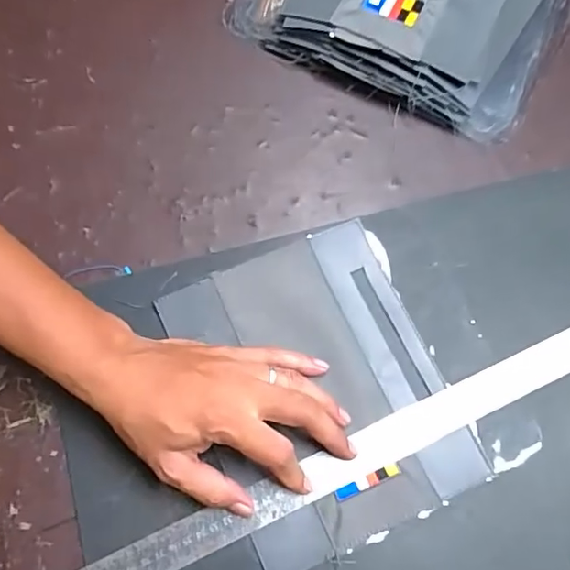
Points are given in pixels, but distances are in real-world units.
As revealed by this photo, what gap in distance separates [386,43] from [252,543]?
41.6 centimetres

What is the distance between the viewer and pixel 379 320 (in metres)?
0.415

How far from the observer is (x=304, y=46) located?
1.601ft

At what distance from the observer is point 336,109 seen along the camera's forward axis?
483 millimetres

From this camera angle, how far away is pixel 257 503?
35.5 centimetres

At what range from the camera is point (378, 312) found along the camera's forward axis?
417mm

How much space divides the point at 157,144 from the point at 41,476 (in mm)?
282

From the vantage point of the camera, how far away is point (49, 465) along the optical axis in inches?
14.17

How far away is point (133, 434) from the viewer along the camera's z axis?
32.5 centimetres

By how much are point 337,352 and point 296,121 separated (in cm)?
20.8

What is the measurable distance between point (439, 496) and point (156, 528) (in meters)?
0.197

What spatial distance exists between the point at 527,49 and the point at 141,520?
20.11 inches

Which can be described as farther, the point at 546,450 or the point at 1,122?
the point at 1,122

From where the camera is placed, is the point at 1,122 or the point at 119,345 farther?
the point at 1,122

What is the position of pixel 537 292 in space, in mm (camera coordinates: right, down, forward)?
(198, 7, 424)

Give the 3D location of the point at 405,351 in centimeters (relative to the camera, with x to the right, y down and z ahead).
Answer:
(9.2, 5.1, 40.6)

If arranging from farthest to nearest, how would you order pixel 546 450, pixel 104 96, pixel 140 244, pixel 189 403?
1. pixel 104 96
2. pixel 140 244
3. pixel 546 450
4. pixel 189 403

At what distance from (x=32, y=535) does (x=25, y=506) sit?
20 mm

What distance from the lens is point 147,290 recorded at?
40.8cm

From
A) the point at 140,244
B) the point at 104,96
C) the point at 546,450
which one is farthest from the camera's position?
the point at 104,96

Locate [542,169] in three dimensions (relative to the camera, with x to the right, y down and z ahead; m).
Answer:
(0.220, -0.098, 0.474)

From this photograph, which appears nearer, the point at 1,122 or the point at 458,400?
the point at 458,400

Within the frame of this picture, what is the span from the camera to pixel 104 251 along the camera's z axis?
0.423 metres
